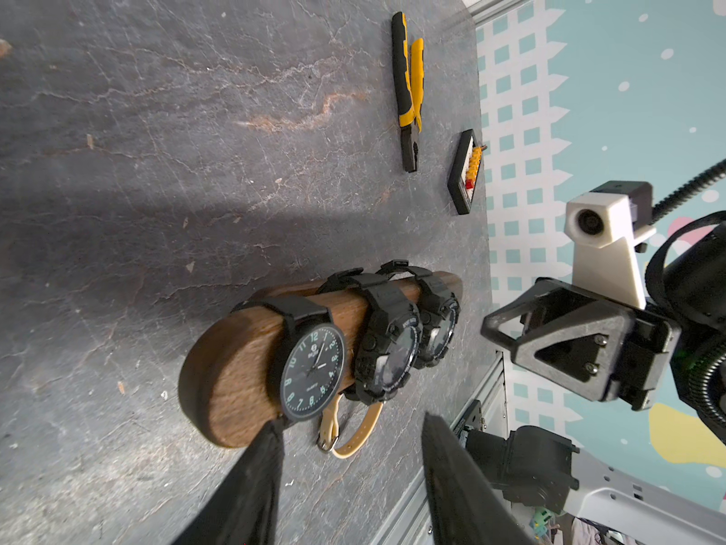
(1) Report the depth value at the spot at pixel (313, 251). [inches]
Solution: Around 10.1 in.
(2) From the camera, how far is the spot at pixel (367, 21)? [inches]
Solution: The camera is 12.9 in from the spot at pixel (367, 21).
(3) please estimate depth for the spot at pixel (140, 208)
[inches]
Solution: Close to 6.1 in.
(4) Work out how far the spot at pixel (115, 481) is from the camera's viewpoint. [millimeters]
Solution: About 146 mm from the camera.
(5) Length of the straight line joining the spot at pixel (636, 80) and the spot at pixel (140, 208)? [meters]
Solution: 0.795 m
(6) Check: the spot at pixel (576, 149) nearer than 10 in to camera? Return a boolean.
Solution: False
